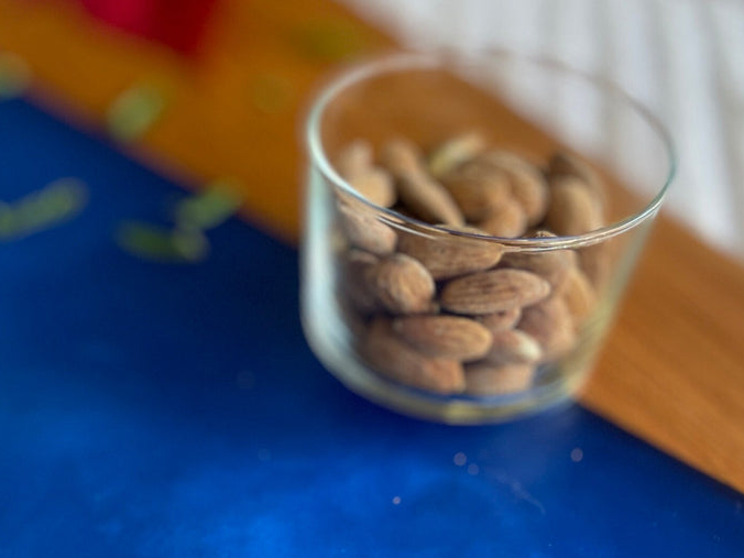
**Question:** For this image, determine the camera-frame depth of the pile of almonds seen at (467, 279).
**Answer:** 34.2cm.

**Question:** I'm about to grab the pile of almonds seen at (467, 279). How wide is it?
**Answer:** 5.6cm.

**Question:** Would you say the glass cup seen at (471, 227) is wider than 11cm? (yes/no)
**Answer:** No.

